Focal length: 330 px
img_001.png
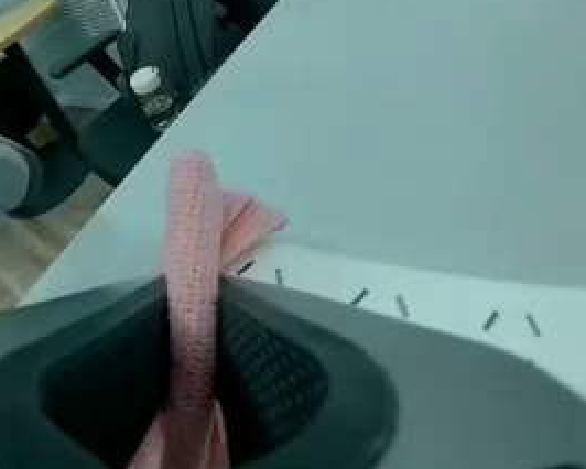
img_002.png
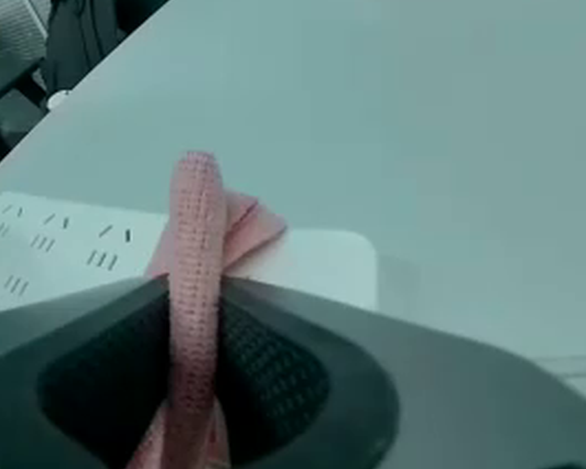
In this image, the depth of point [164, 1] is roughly 61.3 centimeters.
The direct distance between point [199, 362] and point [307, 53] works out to 24.4 centimeters.
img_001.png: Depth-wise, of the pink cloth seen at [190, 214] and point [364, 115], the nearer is the pink cloth seen at [190, 214].
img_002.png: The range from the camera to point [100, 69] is 30.6 centimeters.
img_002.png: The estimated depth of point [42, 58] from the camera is 71.3 centimeters.
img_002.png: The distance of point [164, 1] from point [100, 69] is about 48.2 centimeters.
